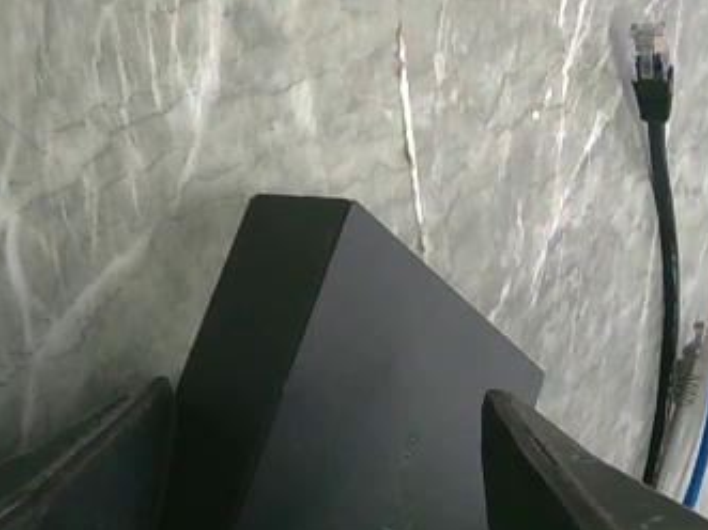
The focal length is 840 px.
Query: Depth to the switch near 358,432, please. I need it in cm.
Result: 16.2
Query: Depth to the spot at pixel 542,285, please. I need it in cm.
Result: 27.7
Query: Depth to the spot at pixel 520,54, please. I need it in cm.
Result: 25.1
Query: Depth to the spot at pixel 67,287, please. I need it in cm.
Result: 13.6
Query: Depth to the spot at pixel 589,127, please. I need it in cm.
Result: 29.5
